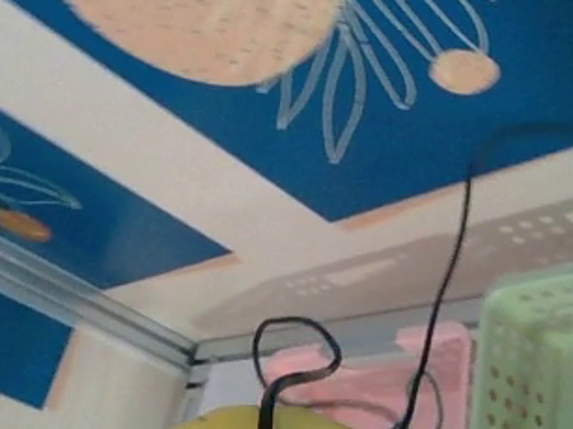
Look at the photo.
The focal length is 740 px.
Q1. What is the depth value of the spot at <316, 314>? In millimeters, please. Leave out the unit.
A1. 746

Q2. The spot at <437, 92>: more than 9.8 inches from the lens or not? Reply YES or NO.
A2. YES

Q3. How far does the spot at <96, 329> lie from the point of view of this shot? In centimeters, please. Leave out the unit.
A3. 86.4

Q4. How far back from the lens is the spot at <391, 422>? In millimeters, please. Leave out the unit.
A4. 597

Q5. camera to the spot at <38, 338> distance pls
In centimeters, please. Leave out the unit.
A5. 82.0

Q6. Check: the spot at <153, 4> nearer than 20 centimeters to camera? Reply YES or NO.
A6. NO

